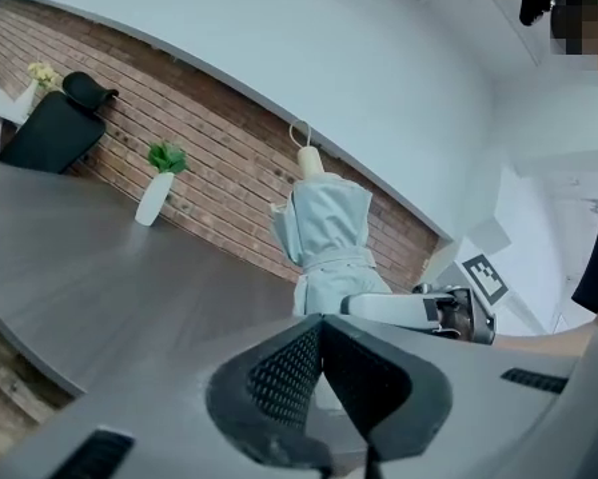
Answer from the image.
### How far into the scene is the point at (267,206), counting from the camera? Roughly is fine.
The camera is 38 inches from the point at (267,206).

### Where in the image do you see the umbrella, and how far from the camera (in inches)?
(327,230), 7 inches

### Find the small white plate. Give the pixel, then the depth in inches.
The camera can't see the small white plate from here.

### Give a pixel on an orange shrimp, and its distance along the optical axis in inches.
I can't tell, because I don't see any orange shrimp.

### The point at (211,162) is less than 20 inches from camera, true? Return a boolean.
False

